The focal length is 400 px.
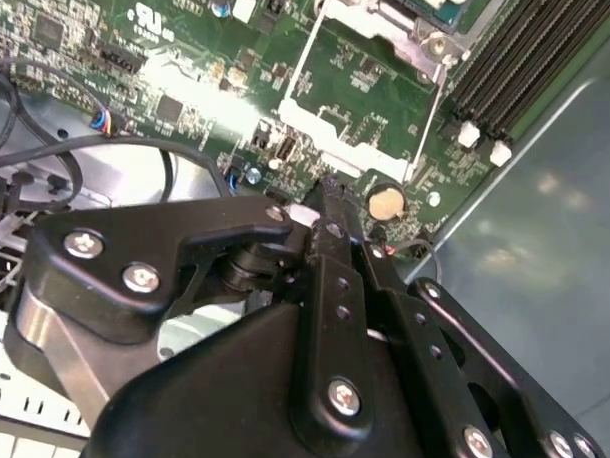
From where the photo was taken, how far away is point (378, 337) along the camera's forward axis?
93mm

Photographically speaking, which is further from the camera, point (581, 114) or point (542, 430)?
point (581, 114)

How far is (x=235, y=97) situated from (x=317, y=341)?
149 millimetres

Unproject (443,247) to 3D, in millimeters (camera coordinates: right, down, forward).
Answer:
(80, 11, 229)

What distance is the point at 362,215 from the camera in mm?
229

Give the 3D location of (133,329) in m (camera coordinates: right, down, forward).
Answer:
(-0.029, 0.017, 0.067)

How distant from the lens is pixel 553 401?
9.1 centimetres

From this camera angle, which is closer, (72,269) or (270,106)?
(72,269)

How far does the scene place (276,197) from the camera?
8.71 inches

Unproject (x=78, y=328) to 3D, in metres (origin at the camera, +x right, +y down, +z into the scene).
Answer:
(-0.039, 0.017, 0.067)

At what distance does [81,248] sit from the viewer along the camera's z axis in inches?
2.69

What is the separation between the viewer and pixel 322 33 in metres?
0.17

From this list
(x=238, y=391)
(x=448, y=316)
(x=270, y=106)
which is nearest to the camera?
(x=238, y=391)

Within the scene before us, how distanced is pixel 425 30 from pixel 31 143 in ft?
0.65

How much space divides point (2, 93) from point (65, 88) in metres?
0.03

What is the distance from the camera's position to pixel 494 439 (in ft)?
0.22

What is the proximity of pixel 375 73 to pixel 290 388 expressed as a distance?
6.24 inches

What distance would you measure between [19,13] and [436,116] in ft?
0.64

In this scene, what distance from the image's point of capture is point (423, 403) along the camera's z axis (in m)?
0.07

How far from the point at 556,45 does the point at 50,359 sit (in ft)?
0.72

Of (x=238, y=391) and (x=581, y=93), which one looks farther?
(x=581, y=93)

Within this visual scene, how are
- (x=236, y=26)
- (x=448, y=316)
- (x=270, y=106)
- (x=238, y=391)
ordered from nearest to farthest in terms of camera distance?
(x=238, y=391) → (x=448, y=316) → (x=236, y=26) → (x=270, y=106)

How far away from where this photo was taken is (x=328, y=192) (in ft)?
0.50
